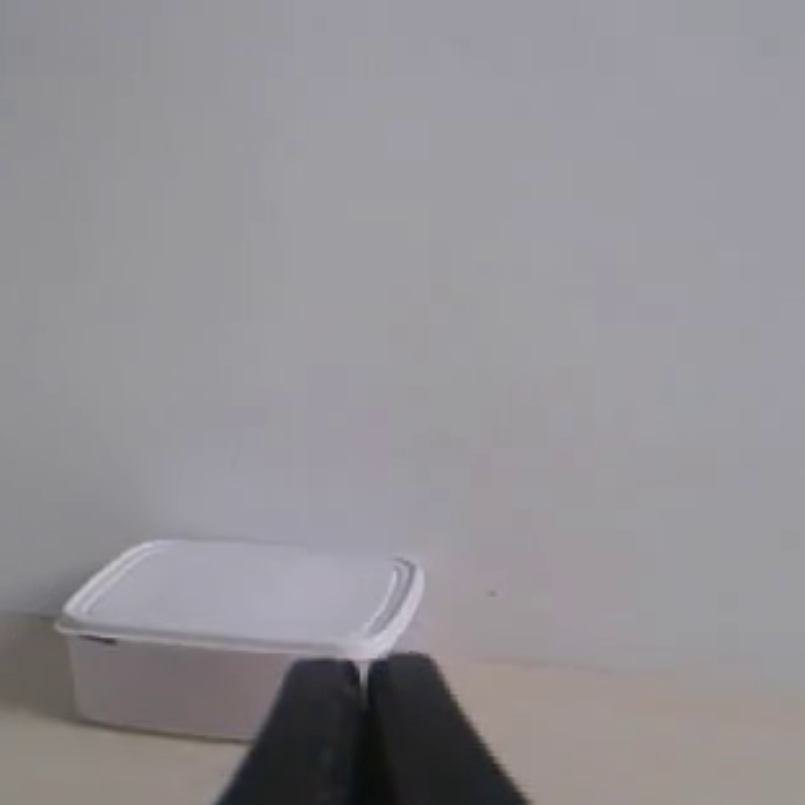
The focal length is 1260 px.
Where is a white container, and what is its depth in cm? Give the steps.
Location: (183, 633)
Endpoints: (57, 626), (385, 652)
Size in pixels = sqrt((385 - 57)^2 + (652 - 626)^2) = 329 px
Physical size ≈ 17.7 cm
Distance from the camera = focal length * physical size / size in pixels = 1260 * 17.7 / 329 = 67.8 cm
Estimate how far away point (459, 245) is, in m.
0.692
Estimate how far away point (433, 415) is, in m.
0.722
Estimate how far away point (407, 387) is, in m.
0.721
